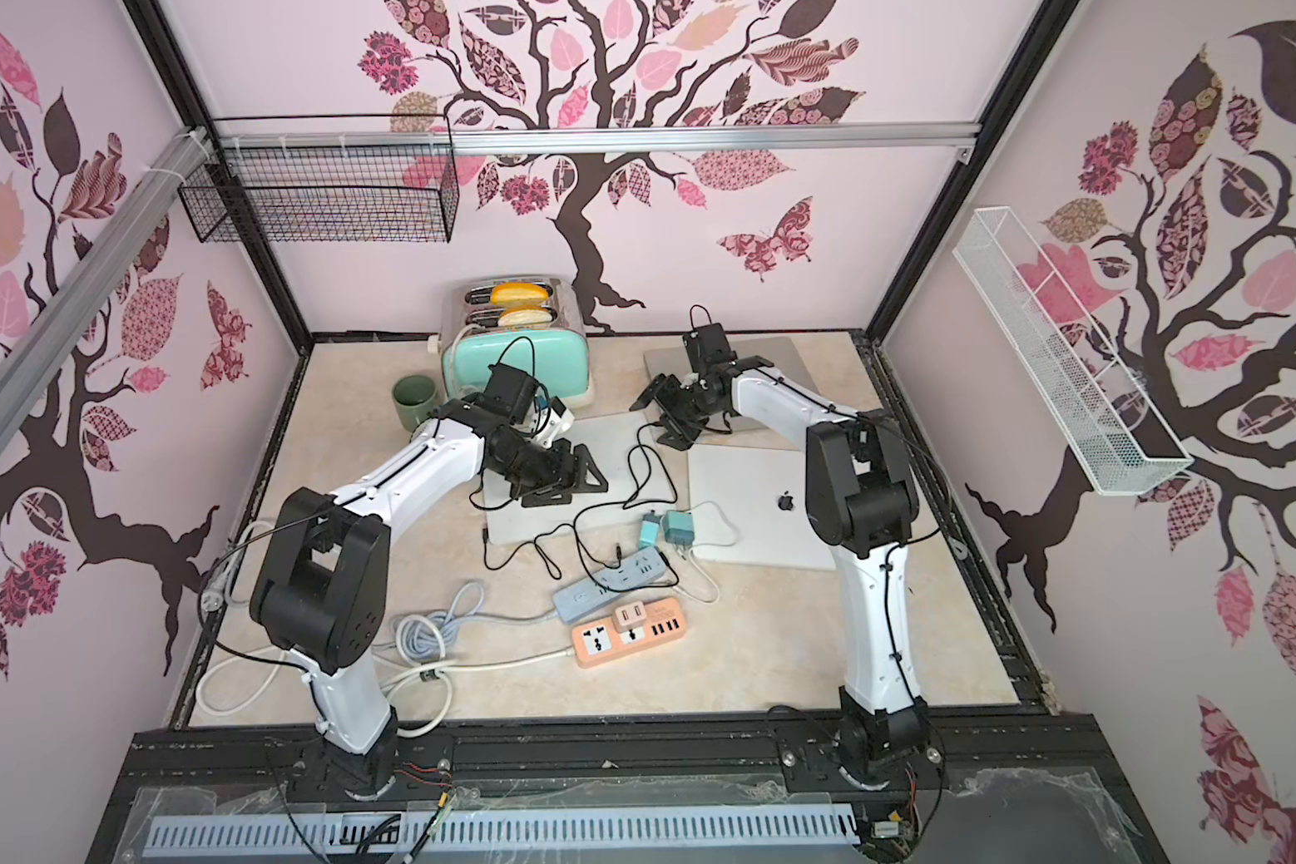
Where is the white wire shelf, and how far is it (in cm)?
(1037, 325), 85.7 cm
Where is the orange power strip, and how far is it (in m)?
(595, 643), 0.825 m
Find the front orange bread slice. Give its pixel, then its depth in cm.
(511, 318), 99.6 cm
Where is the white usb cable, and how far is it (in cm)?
(738, 537), 92.5 cm
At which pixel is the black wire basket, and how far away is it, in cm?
(392, 174), 95.2 cm
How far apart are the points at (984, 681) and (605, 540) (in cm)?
54.8
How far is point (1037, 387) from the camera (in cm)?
80.1
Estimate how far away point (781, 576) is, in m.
0.911
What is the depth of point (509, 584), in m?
0.910
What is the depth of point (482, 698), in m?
0.808
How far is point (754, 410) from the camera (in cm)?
76.0
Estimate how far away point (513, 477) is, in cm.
77.3
